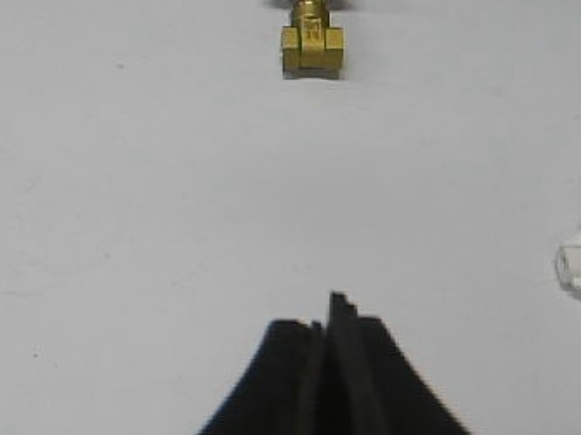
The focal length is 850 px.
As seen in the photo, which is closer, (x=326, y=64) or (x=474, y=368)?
(x=474, y=368)

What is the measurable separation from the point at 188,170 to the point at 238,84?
0.216ft

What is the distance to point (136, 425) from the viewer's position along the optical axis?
0.357m

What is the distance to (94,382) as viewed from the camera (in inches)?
14.47

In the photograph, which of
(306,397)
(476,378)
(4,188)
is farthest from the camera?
(4,188)

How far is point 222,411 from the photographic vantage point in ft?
0.313

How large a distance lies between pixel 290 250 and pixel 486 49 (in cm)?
18.3

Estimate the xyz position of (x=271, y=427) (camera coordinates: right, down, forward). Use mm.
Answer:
(-2, 22, 91)

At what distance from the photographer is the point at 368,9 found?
1.668ft

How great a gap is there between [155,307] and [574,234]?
20.5 cm

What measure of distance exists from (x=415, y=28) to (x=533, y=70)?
0.073 metres

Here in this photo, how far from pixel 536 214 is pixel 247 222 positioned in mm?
146

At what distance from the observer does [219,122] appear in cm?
45.4

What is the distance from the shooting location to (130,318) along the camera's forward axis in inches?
15.16

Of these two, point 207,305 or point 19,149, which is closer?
point 207,305

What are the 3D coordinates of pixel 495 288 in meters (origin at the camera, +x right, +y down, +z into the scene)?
(0.097, 0.034, 0.400)

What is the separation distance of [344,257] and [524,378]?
9.9 centimetres

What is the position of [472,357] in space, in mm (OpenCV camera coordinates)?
(81, 62, 379)

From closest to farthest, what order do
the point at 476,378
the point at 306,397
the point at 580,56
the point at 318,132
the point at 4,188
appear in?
the point at 306,397, the point at 476,378, the point at 4,188, the point at 318,132, the point at 580,56

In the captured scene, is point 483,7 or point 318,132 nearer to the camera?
point 318,132

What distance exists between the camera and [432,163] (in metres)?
0.443

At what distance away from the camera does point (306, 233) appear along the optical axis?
41.5 cm

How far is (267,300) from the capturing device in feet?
1.289
